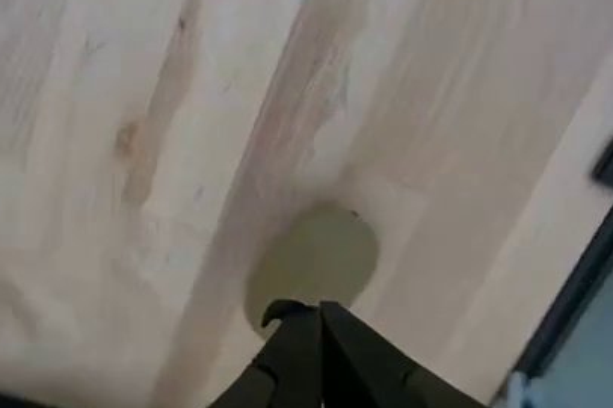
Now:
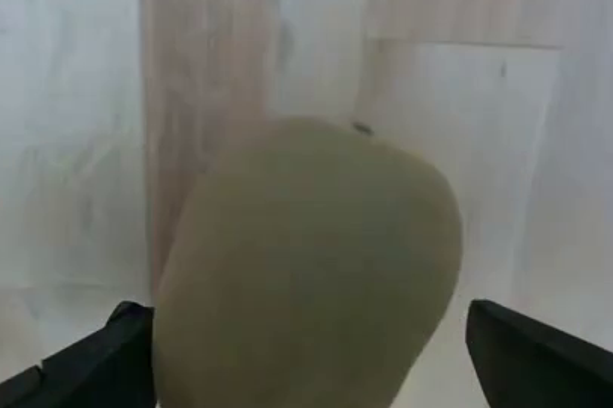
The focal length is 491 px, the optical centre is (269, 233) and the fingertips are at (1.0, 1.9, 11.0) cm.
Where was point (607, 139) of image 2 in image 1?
[443, 245]
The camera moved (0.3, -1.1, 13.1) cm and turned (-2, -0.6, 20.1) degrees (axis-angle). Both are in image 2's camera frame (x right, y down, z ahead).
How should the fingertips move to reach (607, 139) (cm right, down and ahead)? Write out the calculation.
Same point in image 1: (443, 245)
Lens distortion: small
Corrected for the turn = (443, 245) rotated by (2, 0.6, -20.1) degrees = (440, 166)
Disparity in x = 440 − 607 = -167 px
Pixels from centre = 440 − 269 = 171 px
Depth = (focal length × move right − pixels from centre × move ahead) / disparity = (491 × 0.3 − 171 × 13.1) / (-167) = (147.3 − 2240.1) / (-167) = -2092.8 / (-167) = 12.5 cm
Right of the camera = (x − centre x) × depth / focal length = (607 − 269) × 12.5 / 491 = 8.6 cm
Down from the camera = (y − centre y) × depth / focal length = (139 − 233) × 12.5 / 491 = -2.4 cm
From the fingertips = (right, down, depth) − fingertips = (8.6, -2.4, 12.5) − (1.0, 1.9, 11.0) = (7.6, -4.3, 1.5) cm
Would the fingertips close on that exact spot? no
